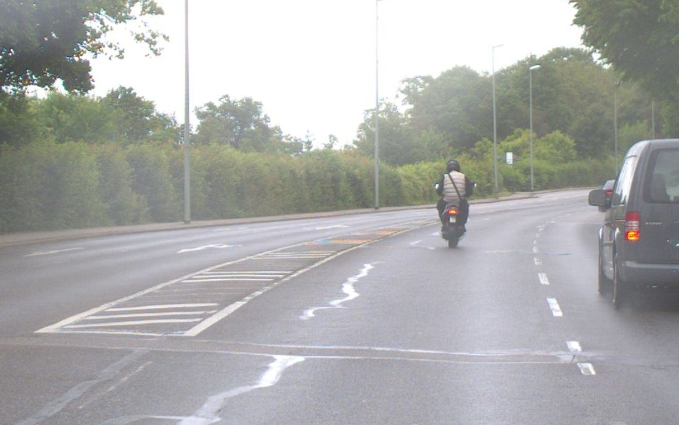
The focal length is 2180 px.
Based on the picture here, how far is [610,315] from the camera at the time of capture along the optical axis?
22457 mm

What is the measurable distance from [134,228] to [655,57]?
21.5m

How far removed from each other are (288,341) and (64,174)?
39138mm

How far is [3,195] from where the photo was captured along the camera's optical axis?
50.6 m

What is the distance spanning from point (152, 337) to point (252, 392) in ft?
13.7

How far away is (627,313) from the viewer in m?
22.5

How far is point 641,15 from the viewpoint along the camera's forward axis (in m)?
67.8

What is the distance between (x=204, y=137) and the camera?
68.7 meters

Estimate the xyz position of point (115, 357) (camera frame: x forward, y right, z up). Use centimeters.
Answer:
(1691, -174, -112)

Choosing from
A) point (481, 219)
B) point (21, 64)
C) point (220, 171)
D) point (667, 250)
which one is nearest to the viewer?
point (667, 250)

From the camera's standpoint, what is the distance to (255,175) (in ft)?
261

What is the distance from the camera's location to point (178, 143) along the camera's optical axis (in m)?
73.8

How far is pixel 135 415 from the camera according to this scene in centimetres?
1318

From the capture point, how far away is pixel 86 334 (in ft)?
61.2

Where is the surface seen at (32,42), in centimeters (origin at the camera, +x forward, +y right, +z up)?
(4856, -686, 377)

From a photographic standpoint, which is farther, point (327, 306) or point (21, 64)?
point (21, 64)

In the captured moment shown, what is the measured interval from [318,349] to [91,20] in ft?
111

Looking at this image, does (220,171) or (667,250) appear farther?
(220,171)

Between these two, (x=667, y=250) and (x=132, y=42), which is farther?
(x=132, y=42)

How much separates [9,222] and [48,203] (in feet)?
10.1

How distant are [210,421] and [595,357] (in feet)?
18.7

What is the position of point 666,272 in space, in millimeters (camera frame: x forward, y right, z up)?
(22155, 3311, -605)

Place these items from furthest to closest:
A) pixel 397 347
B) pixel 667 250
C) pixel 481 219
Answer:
pixel 481 219, pixel 667 250, pixel 397 347
